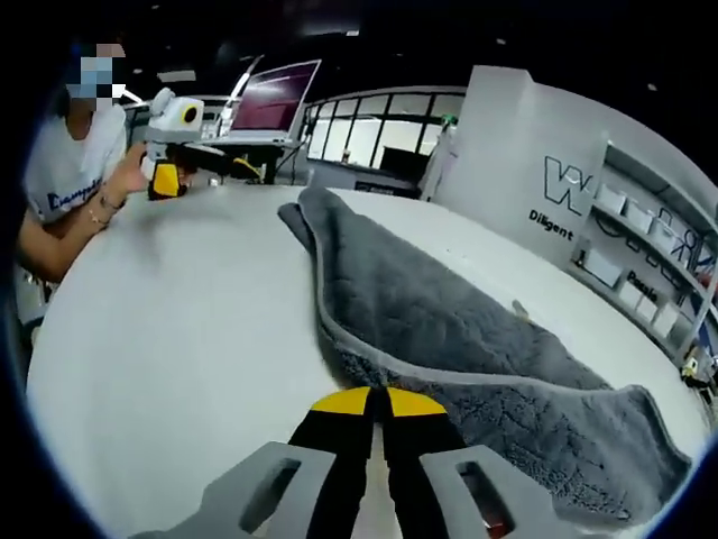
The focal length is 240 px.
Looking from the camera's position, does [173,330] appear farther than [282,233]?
No

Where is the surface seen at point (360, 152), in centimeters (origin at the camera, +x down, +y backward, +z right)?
(-262.4, -436.3, -21.9)

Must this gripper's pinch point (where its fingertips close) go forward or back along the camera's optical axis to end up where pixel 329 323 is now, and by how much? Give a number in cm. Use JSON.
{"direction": "forward", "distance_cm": 2.8}

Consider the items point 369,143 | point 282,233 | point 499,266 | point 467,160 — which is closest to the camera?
point 282,233

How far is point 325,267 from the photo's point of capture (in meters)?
0.217

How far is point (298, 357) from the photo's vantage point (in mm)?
136

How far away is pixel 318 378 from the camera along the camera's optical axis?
126 millimetres

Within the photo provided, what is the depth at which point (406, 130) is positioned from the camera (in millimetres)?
3471

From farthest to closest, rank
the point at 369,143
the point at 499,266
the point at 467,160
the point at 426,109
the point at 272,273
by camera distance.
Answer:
1. the point at 369,143
2. the point at 426,109
3. the point at 467,160
4. the point at 499,266
5. the point at 272,273

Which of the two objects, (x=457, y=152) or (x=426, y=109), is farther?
(x=426, y=109)

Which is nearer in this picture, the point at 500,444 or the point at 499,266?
the point at 500,444

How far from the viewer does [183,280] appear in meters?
0.163

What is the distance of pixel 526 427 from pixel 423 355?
0.085 metres

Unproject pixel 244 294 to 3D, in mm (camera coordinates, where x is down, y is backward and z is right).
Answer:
(12, -174, -104)

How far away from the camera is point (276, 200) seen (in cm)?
46.1

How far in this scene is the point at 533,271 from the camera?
1.658 ft

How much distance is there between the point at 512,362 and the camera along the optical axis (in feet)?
0.543

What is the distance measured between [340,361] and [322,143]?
635.0 centimetres

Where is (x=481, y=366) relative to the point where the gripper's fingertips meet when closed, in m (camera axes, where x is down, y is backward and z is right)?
(0.006, -0.020, 0.067)

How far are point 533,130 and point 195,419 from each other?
290.8 centimetres

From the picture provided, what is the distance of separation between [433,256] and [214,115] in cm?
713.9

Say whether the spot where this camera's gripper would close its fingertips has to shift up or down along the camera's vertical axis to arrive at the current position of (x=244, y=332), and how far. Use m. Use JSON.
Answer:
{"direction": "up", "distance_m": 0.020}

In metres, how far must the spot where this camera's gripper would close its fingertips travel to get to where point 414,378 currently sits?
0.014

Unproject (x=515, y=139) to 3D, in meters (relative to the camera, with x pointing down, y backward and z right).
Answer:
(-1.489, -1.847, 1.526)

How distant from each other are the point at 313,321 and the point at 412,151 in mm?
4021

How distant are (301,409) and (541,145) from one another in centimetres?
281.9

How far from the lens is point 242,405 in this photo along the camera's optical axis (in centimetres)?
9.6
